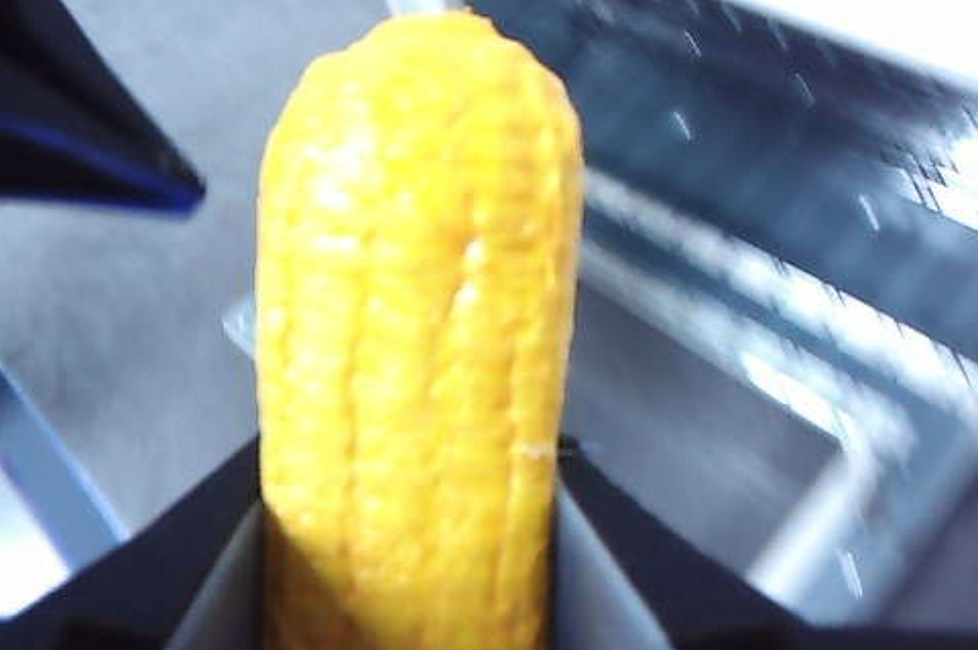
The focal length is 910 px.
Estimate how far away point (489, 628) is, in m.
0.105
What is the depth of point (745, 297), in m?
0.404
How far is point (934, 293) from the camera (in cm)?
41.5
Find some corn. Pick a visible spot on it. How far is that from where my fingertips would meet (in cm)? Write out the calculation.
Where the fingertips would meet: at (416, 491), depth ≈ 12.3 cm
Corn: at (419, 397), depth ≈ 10.0 cm
Forward = object depth - fingertip depth = 10.0 - 12.3 = -2.3 cm
Right of the fingertips ≈ 0.0 cm
Down from the fingertips ≈ -1.6 cm
Total distance = √(forward² + right² + down²) = √((-2.3)² + 0.0² + (-1.6)²) = 2.8 cm
